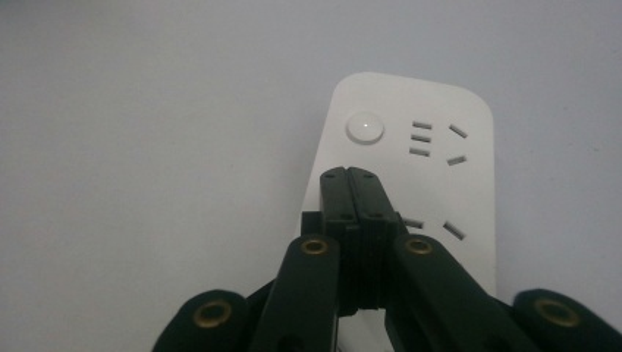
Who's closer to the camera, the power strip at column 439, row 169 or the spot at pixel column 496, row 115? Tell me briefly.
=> Pretty sure it's the power strip at column 439, row 169.
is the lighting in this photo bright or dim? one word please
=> dim
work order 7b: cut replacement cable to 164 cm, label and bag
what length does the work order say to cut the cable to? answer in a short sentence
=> it says to cut the cable to 164 cm.
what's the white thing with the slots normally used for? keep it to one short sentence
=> it's used for plugging in electrical devices to give them power.
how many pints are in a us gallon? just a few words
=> eight pints
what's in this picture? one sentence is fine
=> a dark robot gripper with its fingers closed is over a white power strip lying on a plain pale surface.
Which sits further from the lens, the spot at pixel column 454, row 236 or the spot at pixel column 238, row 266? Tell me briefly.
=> I'd go with the spot at pixel column 238, row 266.
